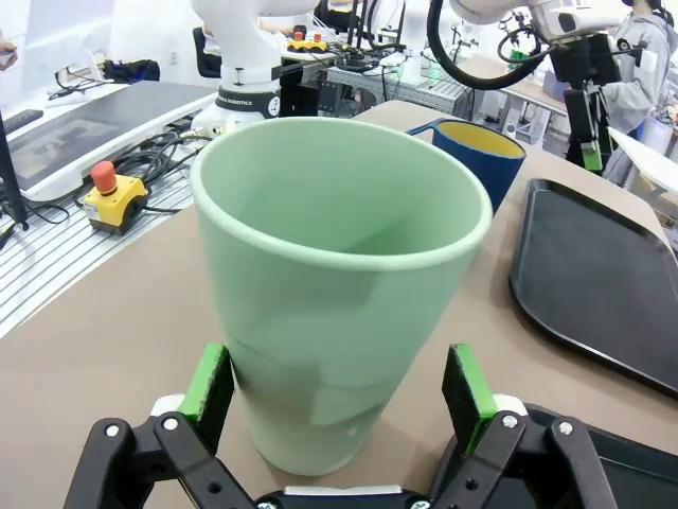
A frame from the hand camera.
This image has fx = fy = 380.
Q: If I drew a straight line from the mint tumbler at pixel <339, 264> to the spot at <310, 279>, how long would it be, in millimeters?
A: 7 mm
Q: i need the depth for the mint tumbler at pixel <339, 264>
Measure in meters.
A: 0.076 m
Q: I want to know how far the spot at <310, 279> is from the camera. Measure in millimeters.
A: 78 mm
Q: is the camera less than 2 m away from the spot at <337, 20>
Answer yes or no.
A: no
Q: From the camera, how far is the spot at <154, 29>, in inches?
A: 83.9 in
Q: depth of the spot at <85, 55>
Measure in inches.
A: 32.9 in
